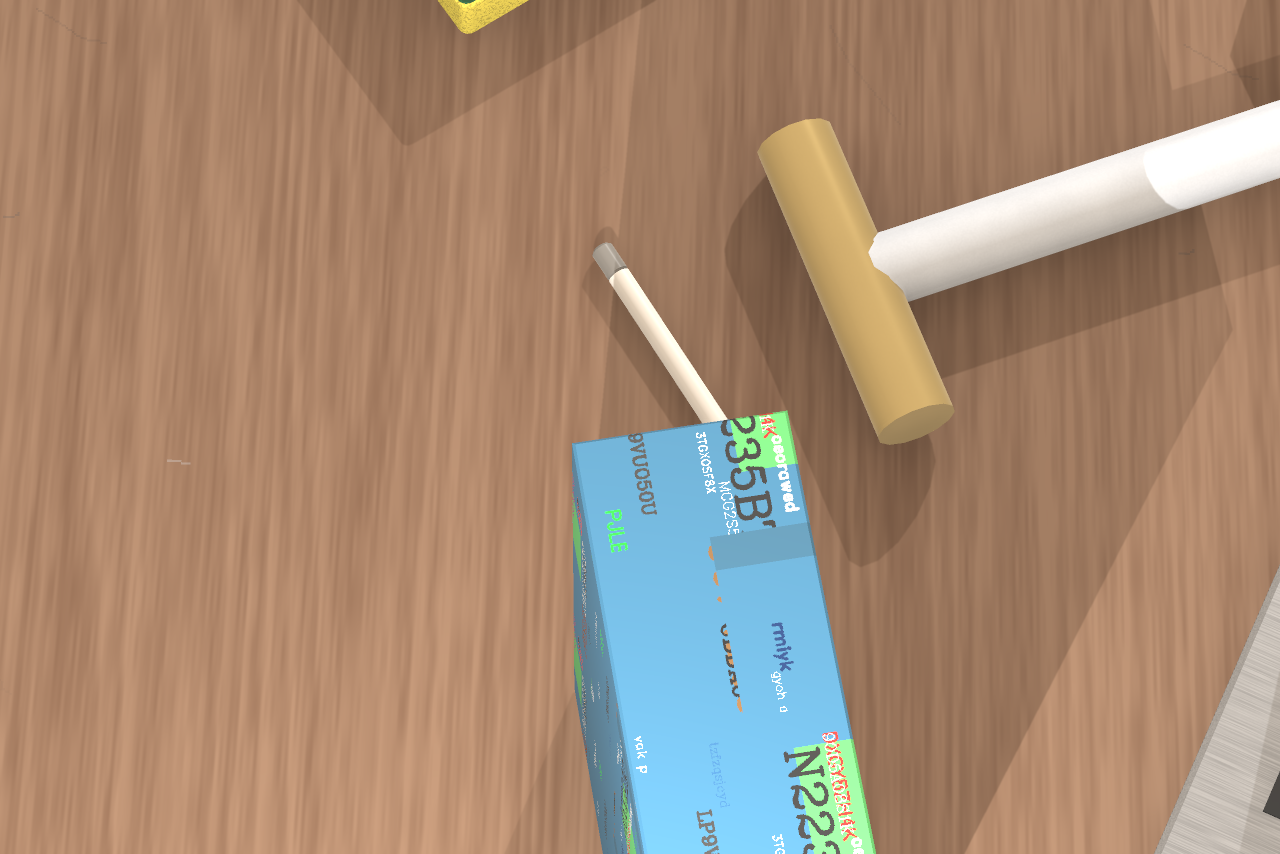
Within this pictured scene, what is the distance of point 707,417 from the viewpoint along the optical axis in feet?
4.04

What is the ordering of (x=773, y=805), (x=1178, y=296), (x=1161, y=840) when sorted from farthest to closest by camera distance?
(x=1178, y=296)
(x=1161, y=840)
(x=773, y=805)

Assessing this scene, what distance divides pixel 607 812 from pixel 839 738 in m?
0.15

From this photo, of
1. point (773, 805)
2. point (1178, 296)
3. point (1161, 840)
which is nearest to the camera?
point (773, 805)

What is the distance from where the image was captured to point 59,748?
119.3 centimetres

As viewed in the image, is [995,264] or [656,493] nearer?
[656,493]

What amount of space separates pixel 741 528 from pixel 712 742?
6.0 cm

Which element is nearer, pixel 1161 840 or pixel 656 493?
pixel 656 493

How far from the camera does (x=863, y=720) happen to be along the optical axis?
120.0cm

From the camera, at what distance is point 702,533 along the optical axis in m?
1.00

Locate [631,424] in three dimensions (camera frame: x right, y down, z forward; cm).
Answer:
(-0.3, -0.1, 123.8)

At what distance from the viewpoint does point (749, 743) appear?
3.213ft

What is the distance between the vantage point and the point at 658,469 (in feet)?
3.31

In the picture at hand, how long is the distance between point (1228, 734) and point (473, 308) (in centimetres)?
28.5

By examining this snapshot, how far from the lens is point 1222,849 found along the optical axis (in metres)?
1.17

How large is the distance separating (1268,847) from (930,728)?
0.11 m

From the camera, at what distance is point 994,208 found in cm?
124.2

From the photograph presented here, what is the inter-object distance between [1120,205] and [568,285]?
185 millimetres

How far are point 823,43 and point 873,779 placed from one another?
0.26m

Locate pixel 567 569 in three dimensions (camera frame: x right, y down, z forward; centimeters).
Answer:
(-2.3, 4.6, 121.8)

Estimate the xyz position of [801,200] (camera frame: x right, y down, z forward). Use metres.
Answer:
(0.053, -0.075, 1.244)

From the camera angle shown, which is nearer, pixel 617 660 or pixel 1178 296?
pixel 617 660

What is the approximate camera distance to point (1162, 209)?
1253mm
